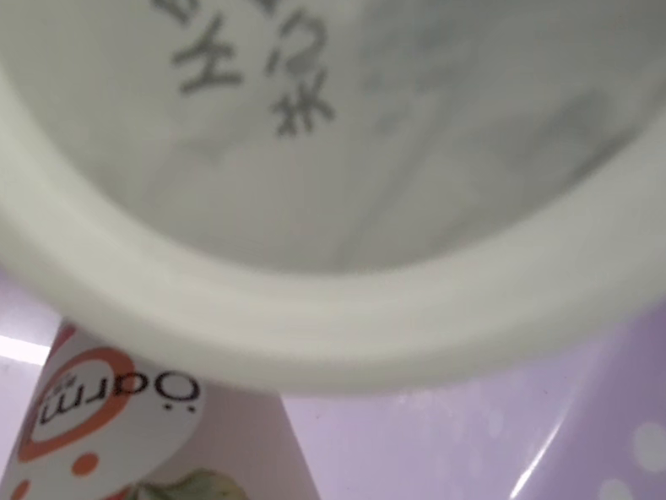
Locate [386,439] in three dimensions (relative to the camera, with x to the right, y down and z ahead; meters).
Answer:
(0.012, 0.045, 0.149)

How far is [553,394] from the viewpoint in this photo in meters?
0.15

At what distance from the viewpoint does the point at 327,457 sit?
148mm

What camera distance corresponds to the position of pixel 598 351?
0.490 feet

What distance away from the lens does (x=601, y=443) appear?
161 millimetres

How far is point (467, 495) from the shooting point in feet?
0.53

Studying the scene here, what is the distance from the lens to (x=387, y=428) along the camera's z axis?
14.7cm

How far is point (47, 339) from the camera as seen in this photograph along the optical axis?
0.12 metres

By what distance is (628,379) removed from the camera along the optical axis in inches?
6.09

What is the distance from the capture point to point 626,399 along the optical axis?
0.16 m
